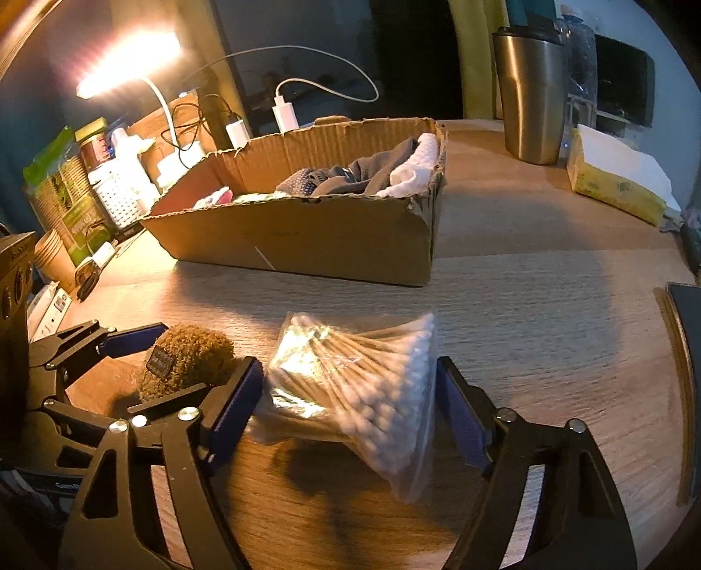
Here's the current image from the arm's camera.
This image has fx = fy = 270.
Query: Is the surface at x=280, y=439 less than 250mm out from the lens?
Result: Yes.
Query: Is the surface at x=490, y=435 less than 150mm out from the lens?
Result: Yes.
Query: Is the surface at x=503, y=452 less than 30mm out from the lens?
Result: No.
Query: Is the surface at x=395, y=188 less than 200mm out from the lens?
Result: Yes.
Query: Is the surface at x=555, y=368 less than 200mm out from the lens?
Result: Yes.
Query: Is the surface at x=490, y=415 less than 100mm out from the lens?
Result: Yes.
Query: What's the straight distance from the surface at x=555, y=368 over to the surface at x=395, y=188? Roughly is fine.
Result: Approx. 122mm.
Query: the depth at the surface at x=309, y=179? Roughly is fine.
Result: Approx. 189mm.
